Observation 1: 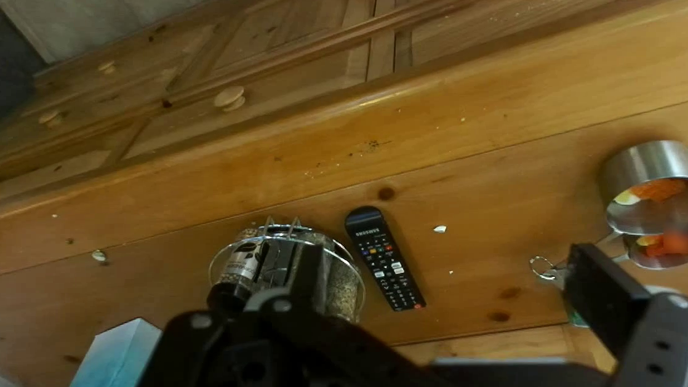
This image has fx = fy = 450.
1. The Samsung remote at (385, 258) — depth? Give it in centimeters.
approx. 49.1 cm
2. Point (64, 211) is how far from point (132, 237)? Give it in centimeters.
approx. 7.5 cm
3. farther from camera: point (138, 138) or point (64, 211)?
point (138, 138)
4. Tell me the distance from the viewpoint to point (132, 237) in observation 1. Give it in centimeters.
approx. 54.0 cm
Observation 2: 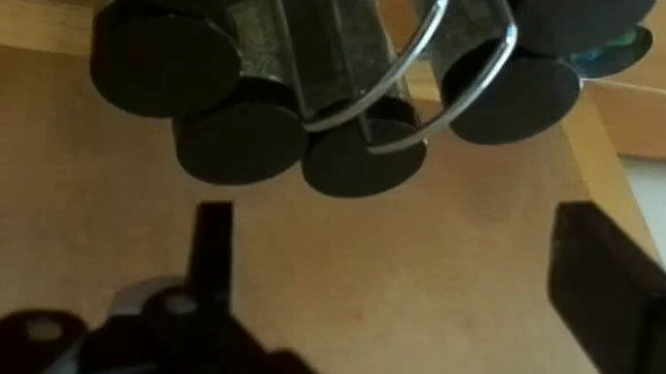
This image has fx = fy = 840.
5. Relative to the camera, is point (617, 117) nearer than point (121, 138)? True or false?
false
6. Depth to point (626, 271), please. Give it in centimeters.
approx. 14.4 cm
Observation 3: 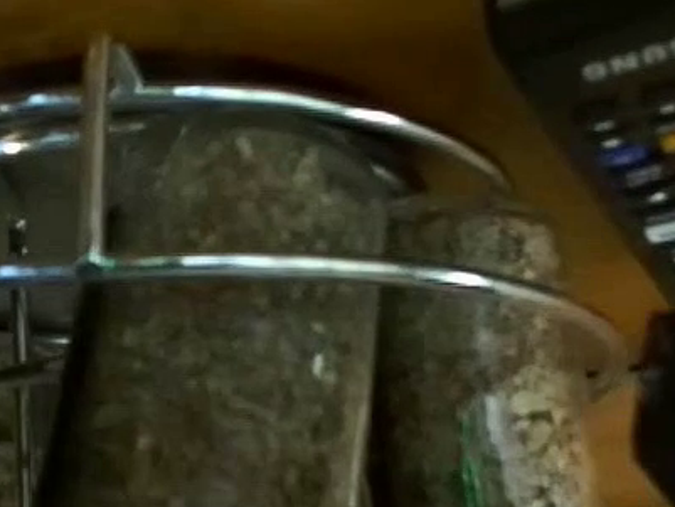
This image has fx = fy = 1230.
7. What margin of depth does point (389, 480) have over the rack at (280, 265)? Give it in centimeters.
approx. 2.9 cm
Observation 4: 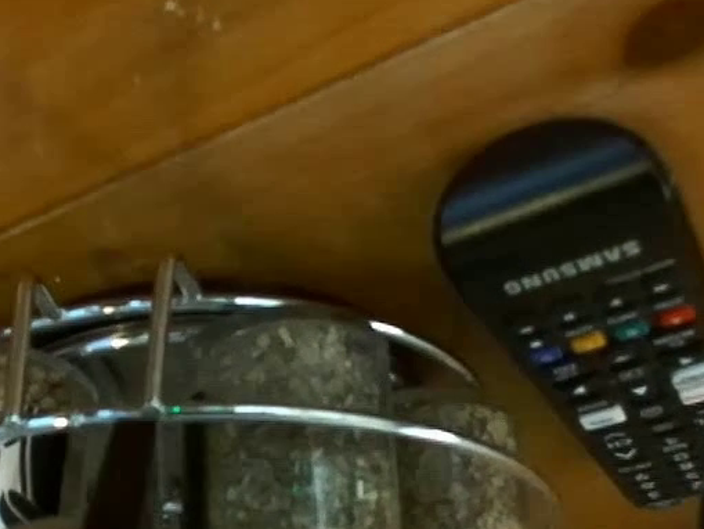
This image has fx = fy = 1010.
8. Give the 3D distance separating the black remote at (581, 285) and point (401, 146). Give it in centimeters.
approx. 4.5 cm
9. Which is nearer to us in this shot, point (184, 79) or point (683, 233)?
point (184, 79)
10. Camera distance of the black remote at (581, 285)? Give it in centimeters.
approx. 19.9 cm
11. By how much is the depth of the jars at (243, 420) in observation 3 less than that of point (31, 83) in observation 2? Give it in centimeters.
30.0 cm
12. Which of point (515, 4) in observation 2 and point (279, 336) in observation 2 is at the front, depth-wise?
point (515, 4) in observation 2
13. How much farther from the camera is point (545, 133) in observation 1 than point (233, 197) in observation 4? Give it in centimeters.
19.8 cm
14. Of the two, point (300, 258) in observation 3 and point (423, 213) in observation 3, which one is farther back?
point (423, 213) in observation 3
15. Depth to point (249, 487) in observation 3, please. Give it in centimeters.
approx. 16.1 cm
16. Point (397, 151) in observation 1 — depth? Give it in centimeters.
approx. 41.9 cm
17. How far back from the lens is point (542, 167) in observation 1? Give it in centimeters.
approx. 41.5 cm
